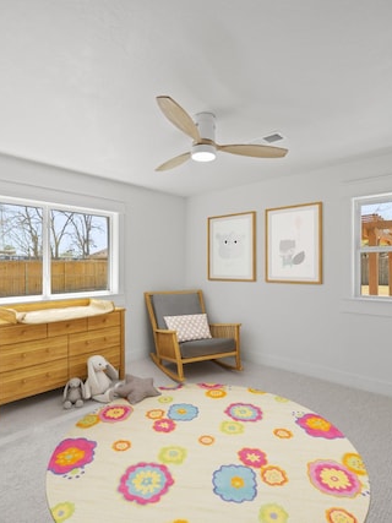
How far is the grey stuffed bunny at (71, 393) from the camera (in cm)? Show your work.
Edge pixels: (73, 377), (72, 408)
Actual size: about 27.9 cm
Apparent size = sqrt((73 - 72)^2 + (408 - 377)^2) = 31 px
Focal length: about 330 px
Distance from the camera = focal length * actual size / apparent size = 330 * 27.9 / 31 = 297.0 cm
